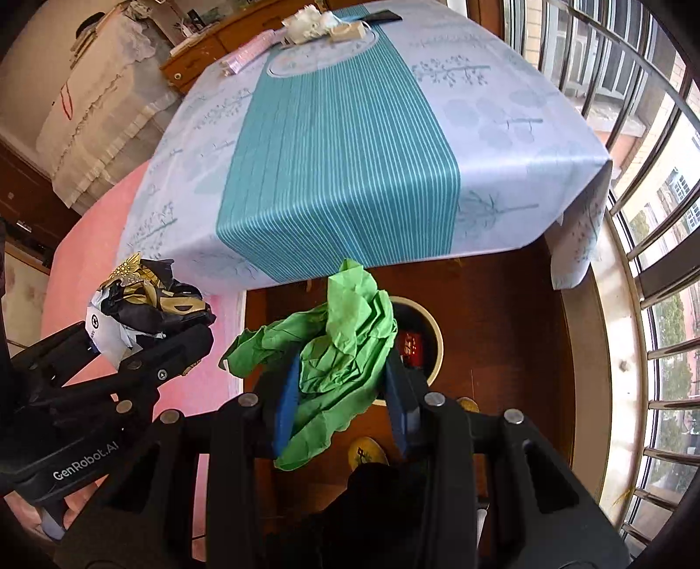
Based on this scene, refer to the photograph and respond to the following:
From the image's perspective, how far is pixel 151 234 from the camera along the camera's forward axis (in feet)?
0.98

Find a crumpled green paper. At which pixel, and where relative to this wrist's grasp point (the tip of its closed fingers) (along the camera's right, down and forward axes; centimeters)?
(337, 350), offset (-0.3, -0.9, -3.4)

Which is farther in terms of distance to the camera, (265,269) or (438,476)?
(265,269)

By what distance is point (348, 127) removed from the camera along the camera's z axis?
0.24m

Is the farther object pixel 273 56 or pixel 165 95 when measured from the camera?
pixel 165 95

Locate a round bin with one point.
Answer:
(431,337)

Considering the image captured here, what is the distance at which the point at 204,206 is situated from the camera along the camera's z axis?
0.27 metres

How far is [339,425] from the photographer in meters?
0.09

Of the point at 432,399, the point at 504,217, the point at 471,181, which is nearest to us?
the point at 432,399

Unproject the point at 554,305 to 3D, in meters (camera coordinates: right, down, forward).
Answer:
(0.664, 0.092, 0.648)

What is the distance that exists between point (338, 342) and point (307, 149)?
21.8cm

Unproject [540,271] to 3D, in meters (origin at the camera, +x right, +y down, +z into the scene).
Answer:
(0.642, -0.015, 0.702)

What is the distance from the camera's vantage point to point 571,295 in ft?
1.68

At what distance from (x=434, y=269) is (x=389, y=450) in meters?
0.58

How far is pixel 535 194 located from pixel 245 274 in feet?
1.08

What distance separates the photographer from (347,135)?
239 millimetres

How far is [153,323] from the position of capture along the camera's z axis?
0.11 meters

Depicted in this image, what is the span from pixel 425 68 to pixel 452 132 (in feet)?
0.44

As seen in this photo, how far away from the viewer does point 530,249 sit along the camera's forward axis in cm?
73.3
